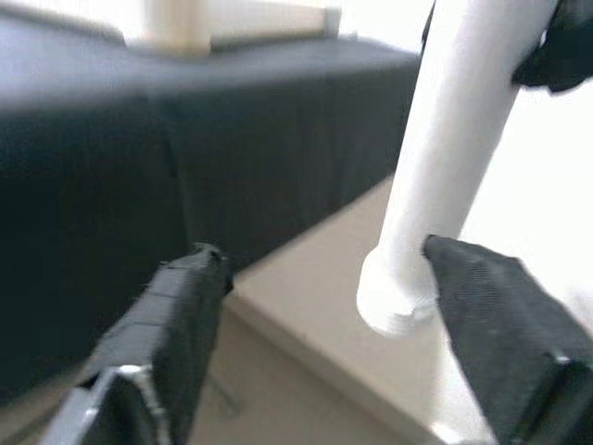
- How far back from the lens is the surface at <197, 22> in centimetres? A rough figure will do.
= 24
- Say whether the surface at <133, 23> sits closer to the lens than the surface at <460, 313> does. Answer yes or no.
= no
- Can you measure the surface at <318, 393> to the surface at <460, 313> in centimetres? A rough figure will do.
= 86
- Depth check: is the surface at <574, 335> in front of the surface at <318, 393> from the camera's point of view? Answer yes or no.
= yes
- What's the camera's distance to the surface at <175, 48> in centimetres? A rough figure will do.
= 24
